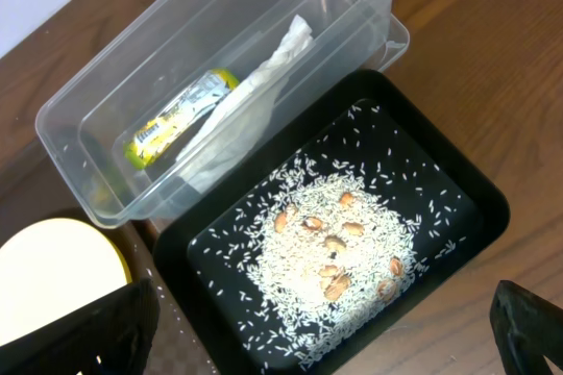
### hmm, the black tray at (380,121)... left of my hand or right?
right

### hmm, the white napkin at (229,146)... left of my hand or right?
left

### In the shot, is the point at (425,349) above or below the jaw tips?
below

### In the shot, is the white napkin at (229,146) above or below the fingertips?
above

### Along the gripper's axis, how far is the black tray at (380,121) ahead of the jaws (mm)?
257

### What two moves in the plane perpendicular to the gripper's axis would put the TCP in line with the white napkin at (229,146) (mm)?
left: 83, down: 22

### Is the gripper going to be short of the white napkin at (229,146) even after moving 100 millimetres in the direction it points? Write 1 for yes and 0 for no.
1

